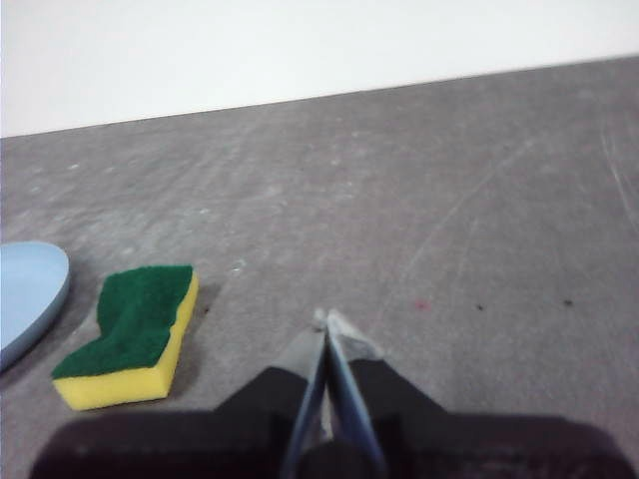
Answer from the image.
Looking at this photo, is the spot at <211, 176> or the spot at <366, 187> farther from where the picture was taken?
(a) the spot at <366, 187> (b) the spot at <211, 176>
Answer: (b) the spot at <211, 176>
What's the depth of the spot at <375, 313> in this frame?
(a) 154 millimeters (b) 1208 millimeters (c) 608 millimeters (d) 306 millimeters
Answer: (d) 306 millimeters
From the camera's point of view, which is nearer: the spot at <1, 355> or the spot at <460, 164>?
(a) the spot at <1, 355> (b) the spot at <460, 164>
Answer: (a) the spot at <1, 355>
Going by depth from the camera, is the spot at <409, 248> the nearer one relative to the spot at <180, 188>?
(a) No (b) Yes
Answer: (b) Yes
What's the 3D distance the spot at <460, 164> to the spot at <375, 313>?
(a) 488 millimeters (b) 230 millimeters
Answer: (b) 230 millimeters
